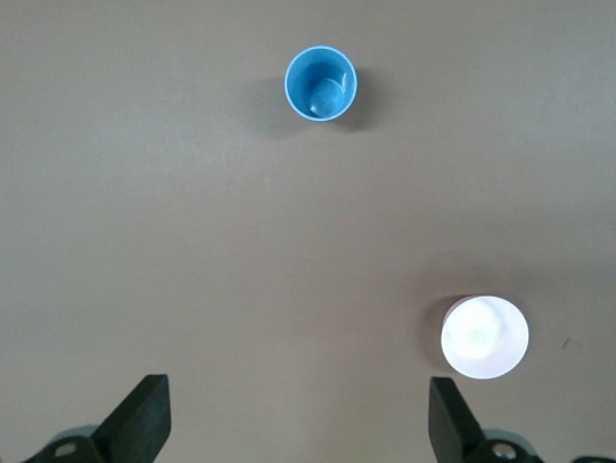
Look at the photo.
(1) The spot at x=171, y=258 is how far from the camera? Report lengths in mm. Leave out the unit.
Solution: 655
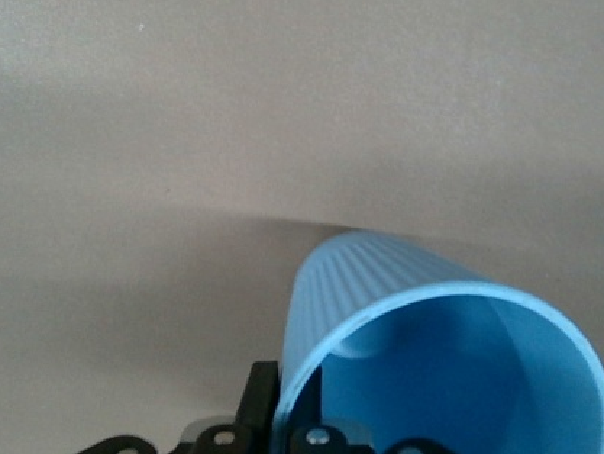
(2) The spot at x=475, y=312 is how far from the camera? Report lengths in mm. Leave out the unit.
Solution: 203
